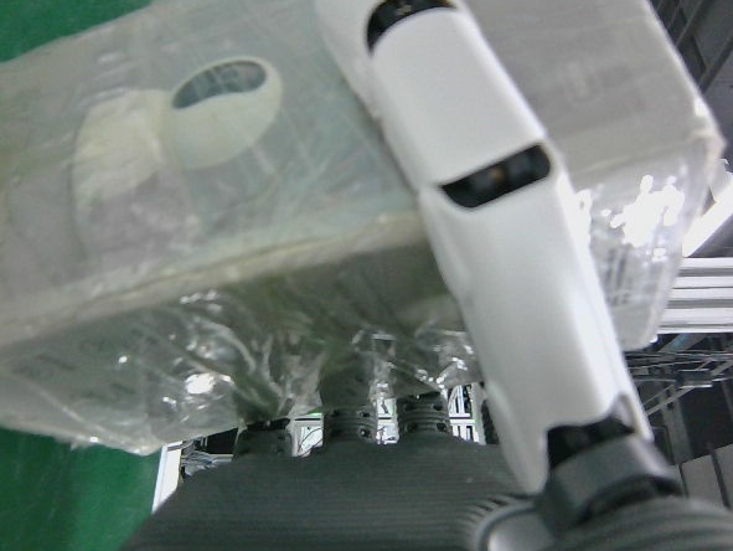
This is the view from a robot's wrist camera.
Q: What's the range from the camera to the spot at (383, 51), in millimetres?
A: approx. 95 mm
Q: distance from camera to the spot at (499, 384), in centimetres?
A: approx. 8.8 cm
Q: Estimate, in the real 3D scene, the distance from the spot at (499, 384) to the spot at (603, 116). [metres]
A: approx. 0.047 m
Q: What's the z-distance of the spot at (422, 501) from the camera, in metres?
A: approx. 0.103 m
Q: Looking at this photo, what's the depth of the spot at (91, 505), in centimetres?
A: approx. 22.7 cm
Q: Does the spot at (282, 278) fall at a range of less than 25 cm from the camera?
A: yes
